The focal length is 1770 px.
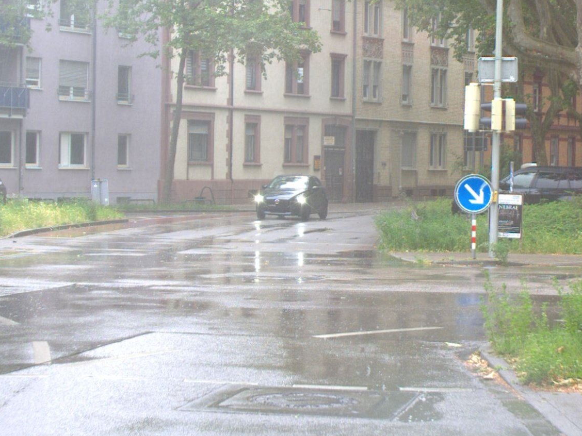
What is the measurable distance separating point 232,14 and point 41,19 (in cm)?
1081

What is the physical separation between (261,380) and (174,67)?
209ft

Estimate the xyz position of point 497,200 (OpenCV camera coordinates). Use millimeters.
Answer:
(3535, -306, 30330)

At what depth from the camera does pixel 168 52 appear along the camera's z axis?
222 feet

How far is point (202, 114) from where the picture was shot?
77159 mm

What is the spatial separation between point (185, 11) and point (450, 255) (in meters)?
42.0

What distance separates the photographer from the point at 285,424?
1022 cm

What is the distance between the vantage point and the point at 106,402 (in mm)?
10842

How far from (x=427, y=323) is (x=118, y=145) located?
142ft

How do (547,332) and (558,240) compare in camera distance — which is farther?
(558,240)

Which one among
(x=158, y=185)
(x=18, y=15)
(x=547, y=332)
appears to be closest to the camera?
(x=547, y=332)

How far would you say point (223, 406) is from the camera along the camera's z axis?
10.8 meters

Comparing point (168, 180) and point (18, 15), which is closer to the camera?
point (18, 15)

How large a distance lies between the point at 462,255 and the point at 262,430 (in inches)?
815

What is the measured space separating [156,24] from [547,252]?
3554 centimetres

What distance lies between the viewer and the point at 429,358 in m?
30.2

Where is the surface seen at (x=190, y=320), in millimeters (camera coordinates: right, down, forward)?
(-915, 933, 16104)

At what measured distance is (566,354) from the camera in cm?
1229

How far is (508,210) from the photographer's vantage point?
3032 cm

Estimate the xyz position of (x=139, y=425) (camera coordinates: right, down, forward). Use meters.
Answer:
(-0.86, 1.17, 9.99)

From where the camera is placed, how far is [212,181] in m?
77.8

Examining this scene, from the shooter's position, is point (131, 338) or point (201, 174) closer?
point (131, 338)

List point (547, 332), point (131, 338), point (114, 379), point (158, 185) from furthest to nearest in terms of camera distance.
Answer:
point (158, 185) > point (131, 338) > point (547, 332) > point (114, 379)
